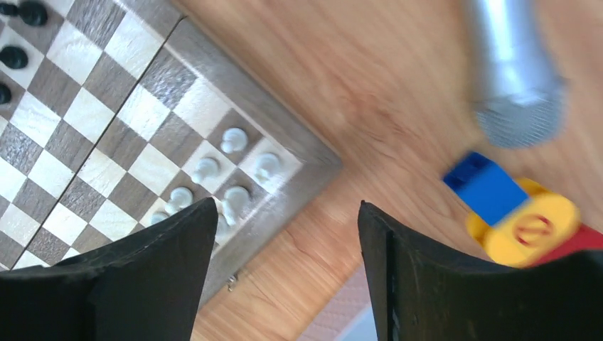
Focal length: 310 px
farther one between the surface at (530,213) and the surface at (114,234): the surface at (114,234)
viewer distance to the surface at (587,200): 234 mm
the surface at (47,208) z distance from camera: 243 mm
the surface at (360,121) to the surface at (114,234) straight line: 217 mm
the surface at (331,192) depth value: 248 mm
